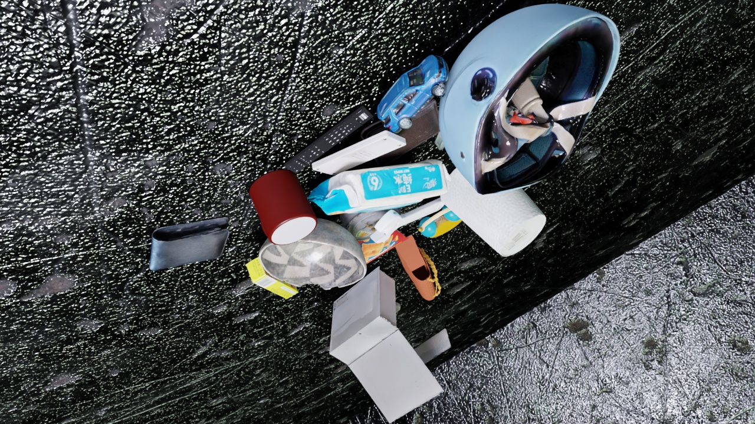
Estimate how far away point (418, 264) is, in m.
1.21
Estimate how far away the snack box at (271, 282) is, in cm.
101.3
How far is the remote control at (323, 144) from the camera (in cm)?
75.4
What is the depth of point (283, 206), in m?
0.75
